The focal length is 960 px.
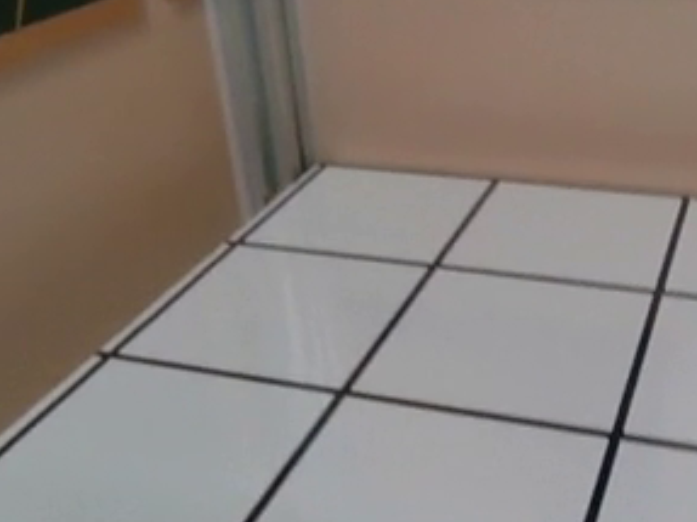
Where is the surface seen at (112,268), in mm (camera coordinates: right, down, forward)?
(-105, 4, 456)

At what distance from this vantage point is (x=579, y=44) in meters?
0.498

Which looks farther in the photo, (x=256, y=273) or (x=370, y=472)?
(x=256, y=273)

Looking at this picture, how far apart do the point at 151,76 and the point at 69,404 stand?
187 mm

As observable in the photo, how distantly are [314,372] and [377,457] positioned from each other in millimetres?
59

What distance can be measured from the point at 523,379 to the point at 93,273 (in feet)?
0.671

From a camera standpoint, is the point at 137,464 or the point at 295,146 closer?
the point at 137,464

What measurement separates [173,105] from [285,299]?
138 mm

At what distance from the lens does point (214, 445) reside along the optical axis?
1.091ft

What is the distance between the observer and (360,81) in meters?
0.559

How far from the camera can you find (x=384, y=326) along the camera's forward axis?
390mm

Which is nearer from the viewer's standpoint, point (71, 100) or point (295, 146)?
point (71, 100)

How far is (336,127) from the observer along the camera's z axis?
577mm

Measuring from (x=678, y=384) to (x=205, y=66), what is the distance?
0.312 meters

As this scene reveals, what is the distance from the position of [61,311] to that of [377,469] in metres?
0.177

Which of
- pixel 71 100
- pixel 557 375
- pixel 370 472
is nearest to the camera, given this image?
pixel 370 472

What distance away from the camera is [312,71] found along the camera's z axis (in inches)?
22.40

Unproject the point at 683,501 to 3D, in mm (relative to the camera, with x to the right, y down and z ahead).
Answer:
(102, 73, 278)

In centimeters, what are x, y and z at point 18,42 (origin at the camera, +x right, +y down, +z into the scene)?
(-13.1, -8.7, 41.4)

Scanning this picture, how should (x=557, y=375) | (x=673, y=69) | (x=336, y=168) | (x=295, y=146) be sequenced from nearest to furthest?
1. (x=557, y=375)
2. (x=673, y=69)
3. (x=336, y=168)
4. (x=295, y=146)

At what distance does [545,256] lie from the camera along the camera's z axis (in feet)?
1.412

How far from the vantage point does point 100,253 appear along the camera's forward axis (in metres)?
0.449

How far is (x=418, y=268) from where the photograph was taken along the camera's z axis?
433 millimetres
